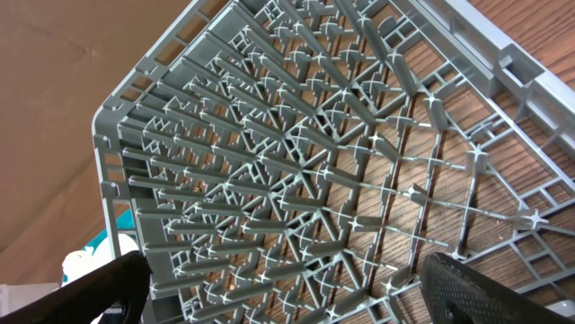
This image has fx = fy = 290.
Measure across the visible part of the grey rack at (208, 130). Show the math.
Physical size ≈ 56.4 cm
Edge pixels: (97, 161), (555, 161)
Size in pixels = 555 − 97 = 458 px
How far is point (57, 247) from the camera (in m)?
0.680
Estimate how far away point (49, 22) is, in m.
0.413
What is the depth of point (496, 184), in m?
0.260
